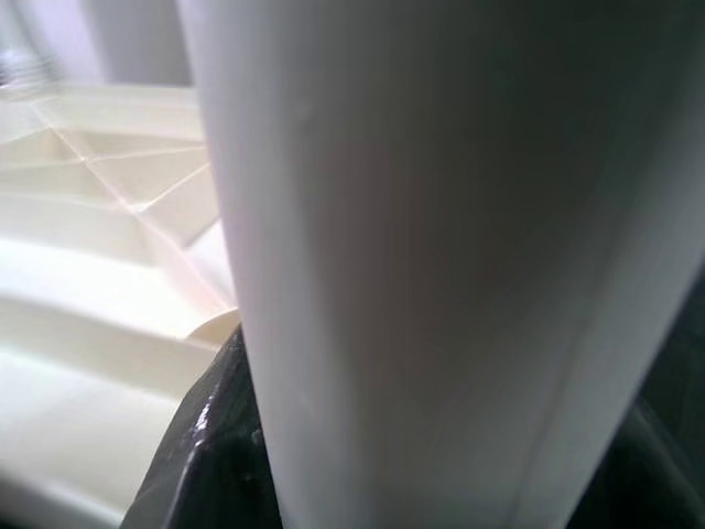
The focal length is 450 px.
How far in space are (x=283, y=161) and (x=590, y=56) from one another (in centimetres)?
3.4

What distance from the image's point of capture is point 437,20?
4.2 centimetres

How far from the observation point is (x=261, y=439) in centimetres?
6.1

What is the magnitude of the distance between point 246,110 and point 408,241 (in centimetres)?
2.6

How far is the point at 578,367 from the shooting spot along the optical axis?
0.060 m

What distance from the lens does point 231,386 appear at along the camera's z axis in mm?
63

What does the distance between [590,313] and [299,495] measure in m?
0.046

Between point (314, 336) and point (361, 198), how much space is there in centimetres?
2.0

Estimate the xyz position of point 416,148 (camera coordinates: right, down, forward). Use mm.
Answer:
(7, -11, 46)

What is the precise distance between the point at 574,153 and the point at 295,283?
35 mm

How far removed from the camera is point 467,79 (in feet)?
0.141

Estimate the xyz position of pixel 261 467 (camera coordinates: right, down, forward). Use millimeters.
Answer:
(-13, 29, 62)

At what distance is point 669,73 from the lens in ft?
0.149

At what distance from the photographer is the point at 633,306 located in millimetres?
60

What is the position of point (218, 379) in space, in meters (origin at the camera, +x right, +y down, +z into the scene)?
(-0.019, 0.018, 0.064)

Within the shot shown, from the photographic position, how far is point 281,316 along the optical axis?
0.060 meters

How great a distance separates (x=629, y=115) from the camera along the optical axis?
4.6 cm
